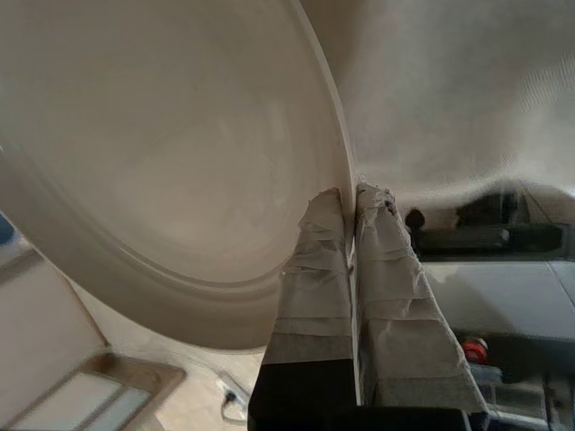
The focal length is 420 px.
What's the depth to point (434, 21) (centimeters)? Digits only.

12.6

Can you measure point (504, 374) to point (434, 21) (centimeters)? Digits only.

46.6

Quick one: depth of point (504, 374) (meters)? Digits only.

0.463

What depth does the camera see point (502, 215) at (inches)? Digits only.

19.6

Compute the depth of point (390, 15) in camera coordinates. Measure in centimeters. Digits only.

12.8

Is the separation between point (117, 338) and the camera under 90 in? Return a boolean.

true

